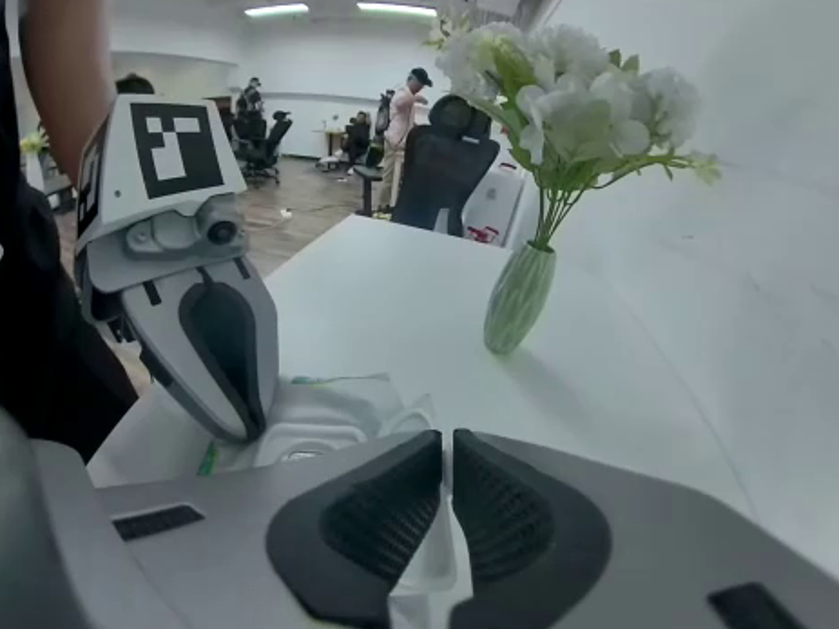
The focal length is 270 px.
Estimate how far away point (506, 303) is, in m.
0.28
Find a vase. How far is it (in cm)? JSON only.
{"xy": [515, 298], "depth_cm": 27.0}
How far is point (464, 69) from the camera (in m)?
0.16
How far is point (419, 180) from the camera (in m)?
1.28
